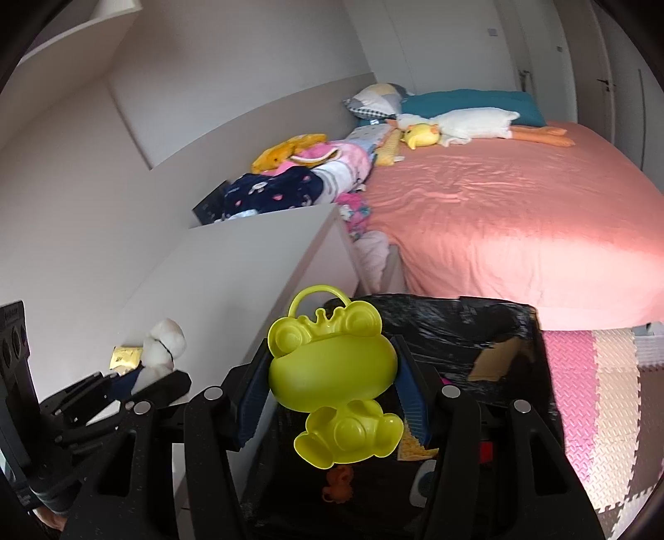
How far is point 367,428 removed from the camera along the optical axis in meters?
0.081

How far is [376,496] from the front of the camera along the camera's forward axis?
30.8 centimetres

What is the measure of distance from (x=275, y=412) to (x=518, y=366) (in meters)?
0.353

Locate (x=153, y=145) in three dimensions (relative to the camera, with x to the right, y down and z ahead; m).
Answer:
(-0.504, -0.376, 0.507)

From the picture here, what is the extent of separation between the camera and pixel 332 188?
0.782 meters

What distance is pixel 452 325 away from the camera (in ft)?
1.043

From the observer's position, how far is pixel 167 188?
22.77 inches

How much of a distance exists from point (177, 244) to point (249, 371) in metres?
0.660

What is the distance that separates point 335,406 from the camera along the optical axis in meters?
0.088

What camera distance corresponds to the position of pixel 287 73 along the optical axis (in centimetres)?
95.0

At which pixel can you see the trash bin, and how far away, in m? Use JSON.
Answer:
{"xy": [457, 328], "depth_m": 0.319}

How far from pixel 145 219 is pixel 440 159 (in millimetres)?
1202

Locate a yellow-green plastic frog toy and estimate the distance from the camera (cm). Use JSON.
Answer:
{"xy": [332, 374], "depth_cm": 9.0}

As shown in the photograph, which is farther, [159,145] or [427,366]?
[159,145]

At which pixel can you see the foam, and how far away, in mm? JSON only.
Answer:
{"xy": [164, 343], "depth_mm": 146}

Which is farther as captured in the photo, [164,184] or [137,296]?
[164,184]

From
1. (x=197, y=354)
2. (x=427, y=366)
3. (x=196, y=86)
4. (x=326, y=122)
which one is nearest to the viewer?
(x=427, y=366)

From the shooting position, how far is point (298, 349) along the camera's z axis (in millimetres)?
97

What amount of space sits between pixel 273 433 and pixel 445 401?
27.2cm

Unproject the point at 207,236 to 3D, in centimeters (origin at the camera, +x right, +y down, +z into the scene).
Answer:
(-29.5, -10.0, 54.1)
